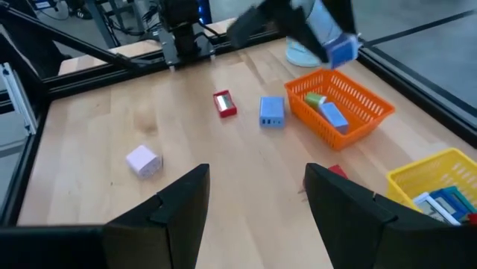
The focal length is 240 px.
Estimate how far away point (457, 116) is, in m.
0.407
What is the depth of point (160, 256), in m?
0.056
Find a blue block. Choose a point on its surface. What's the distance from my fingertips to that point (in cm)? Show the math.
Where the fingertips would meet: pixel (260, 174), depth ~ 10.9 cm
Blue block: pixel (272, 103), depth ~ 45.7 cm
Ahead = object depth - fingertip depth = 45.7 - 10.9 = 34.8 cm
Right of the fingertips ~ 5.6 cm
Down from the fingertips ~ -7.4 cm
Straight-line distance = sqrt(ahead**2 + right**2 + down**2) = sqrt(34.8**2 + 5.6**2 + (-7.4)**2) = 36.0 cm
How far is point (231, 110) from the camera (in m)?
0.478
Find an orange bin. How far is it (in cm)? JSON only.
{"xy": [365, 109], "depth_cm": 42.9}
